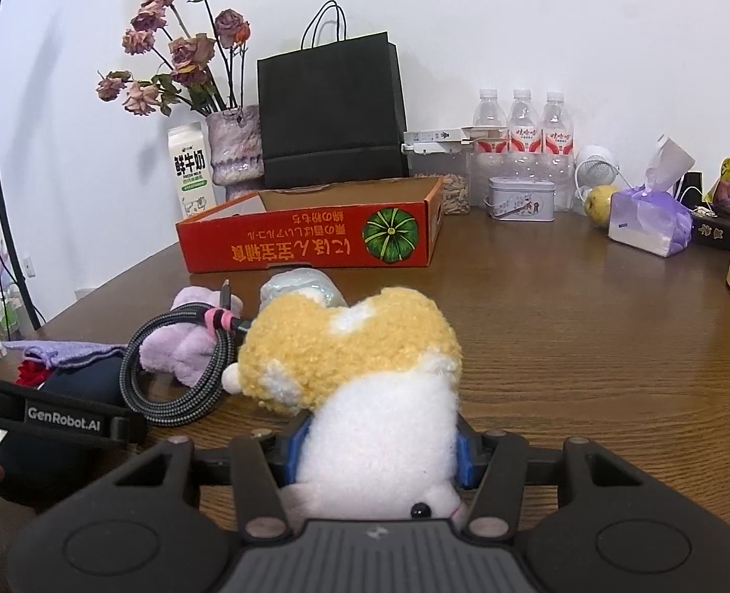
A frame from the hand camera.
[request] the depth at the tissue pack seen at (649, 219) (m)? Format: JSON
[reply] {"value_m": 0.384}
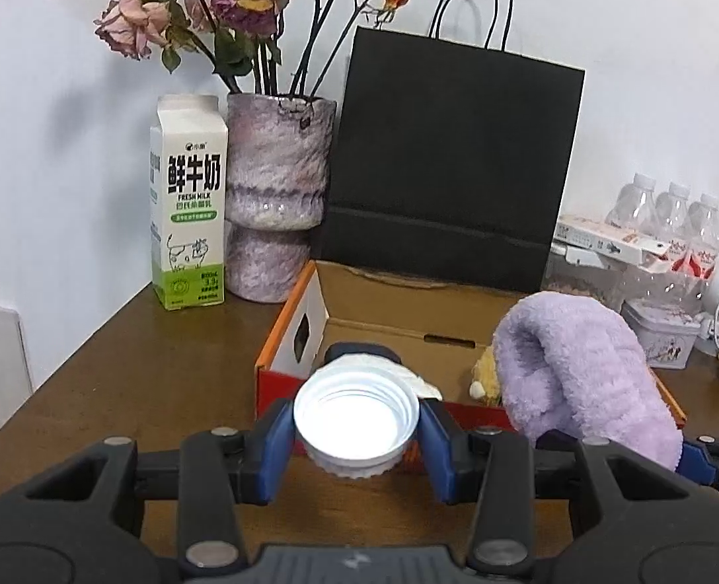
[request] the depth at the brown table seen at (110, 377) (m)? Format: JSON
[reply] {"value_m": 0.391}
